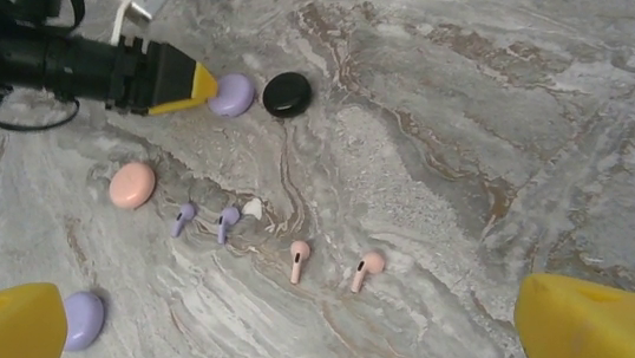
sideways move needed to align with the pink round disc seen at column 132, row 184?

15.0 cm to the left, roughly.

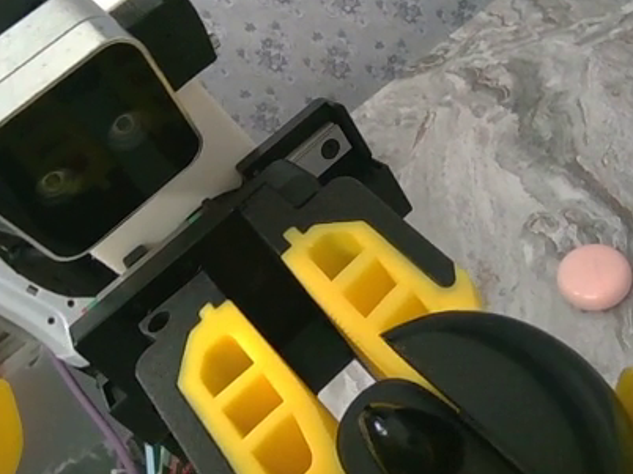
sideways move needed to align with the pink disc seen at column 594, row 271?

19.9 cm to the right, roughly.

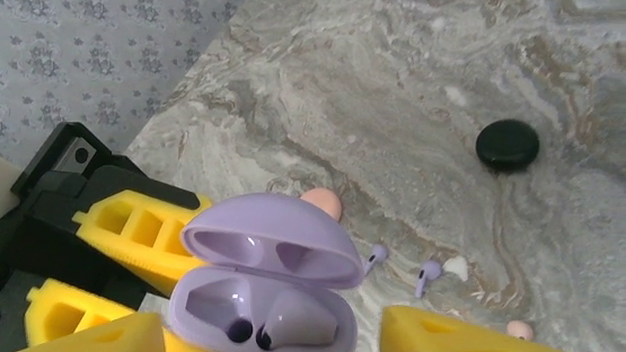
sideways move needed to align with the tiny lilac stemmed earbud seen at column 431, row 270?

13.6 cm to the right, roughly.

